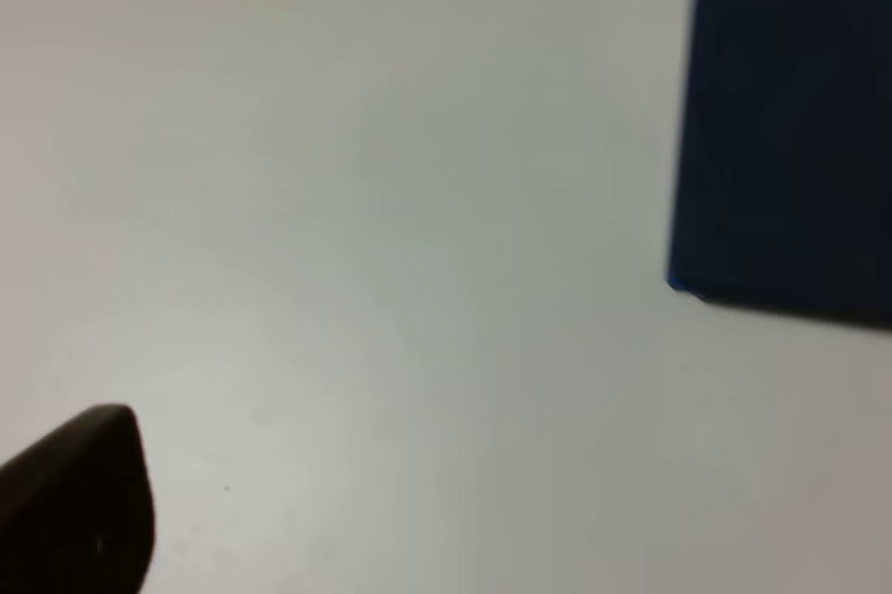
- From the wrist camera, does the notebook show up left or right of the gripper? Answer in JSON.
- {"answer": "right"}
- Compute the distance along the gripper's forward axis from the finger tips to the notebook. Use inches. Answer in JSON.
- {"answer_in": 11.0}
